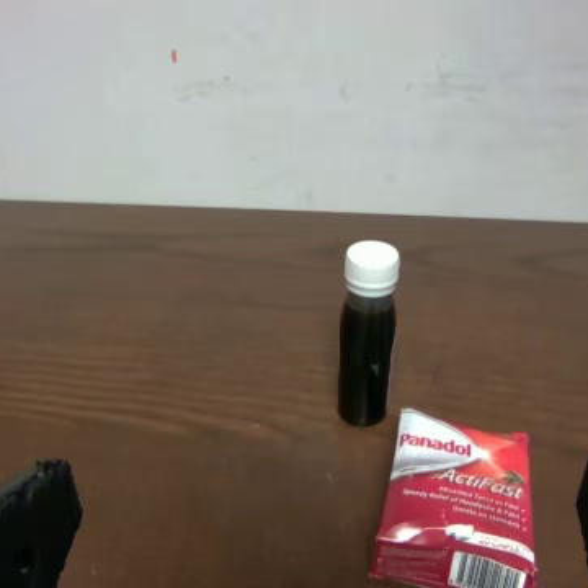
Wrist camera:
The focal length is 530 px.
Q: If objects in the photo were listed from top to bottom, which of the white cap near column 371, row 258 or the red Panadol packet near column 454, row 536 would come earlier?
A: the white cap
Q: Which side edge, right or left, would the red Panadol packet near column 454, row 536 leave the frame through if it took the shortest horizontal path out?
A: right
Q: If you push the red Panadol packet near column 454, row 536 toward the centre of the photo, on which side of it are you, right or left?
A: right
